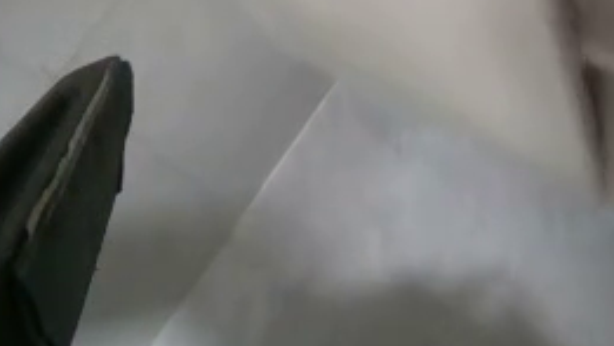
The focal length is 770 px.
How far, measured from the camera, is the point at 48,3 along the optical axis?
2.228ft

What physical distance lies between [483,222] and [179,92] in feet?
1.240

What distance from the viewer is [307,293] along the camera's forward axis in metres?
0.996

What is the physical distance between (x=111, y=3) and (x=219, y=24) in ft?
0.444

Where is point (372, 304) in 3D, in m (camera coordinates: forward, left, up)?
(0.945, -0.083, -0.158)

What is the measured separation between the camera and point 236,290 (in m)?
1.054

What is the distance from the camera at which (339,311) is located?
3.165ft

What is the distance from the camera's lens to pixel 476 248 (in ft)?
2.946

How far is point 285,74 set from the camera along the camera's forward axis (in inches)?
36.77

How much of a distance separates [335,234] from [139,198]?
0.251m

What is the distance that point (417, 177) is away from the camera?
0.957 m

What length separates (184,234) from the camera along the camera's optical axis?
97.9 cm

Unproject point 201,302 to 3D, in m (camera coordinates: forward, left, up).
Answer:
(1.081, 0.139, -0.174)

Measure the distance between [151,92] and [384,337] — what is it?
15.48 inches

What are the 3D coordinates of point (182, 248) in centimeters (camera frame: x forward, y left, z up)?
(98.9, 15.1, -9.2)

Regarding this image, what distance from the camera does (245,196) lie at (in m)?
1.022
